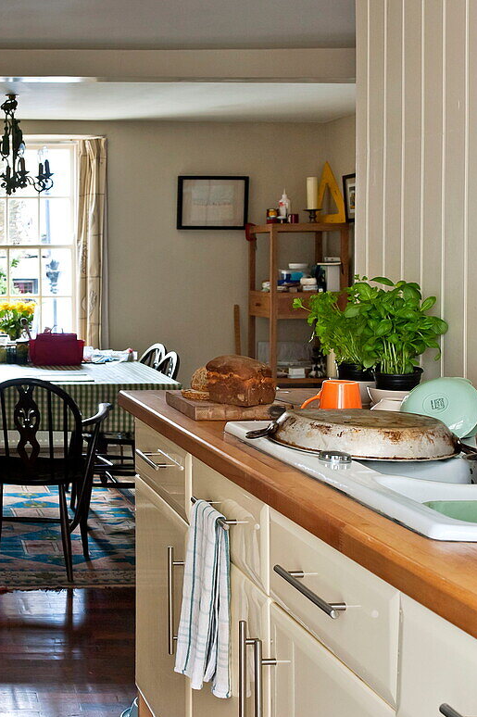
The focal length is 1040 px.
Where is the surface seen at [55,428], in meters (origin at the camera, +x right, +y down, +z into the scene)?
(-0.85, 0.32, 4.81)

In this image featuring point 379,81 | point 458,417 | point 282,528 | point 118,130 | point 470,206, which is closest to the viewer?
point 282,528

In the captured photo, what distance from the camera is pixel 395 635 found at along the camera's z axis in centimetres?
124

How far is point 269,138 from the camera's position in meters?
7.73

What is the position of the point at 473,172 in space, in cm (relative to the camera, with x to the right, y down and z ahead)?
(57, -45, 251)

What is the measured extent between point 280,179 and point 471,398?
5784 millimetres

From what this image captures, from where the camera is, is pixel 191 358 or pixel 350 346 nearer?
pixel 350 346

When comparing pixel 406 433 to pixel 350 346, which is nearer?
pixel 406 433

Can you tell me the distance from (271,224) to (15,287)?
2.04 m

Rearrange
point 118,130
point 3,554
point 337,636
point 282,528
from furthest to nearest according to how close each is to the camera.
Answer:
point 118,130 → point 3,554 → point 282,528 → point 337,636

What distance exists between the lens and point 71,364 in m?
5.94

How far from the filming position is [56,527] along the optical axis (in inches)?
221

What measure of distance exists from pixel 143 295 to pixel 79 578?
351 cm

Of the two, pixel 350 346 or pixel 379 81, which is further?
pixel 379 81

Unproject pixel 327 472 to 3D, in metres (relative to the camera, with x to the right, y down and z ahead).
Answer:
(0.14, 0.18, 1.67)

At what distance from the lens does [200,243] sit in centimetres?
782

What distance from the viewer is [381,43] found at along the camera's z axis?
3.06 metres

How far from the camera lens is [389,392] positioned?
2466 millimetres

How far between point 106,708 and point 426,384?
1.62 metres

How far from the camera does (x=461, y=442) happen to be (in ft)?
6.90

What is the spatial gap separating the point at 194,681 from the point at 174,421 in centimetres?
61

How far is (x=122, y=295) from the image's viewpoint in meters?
7.78

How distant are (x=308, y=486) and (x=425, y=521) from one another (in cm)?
35
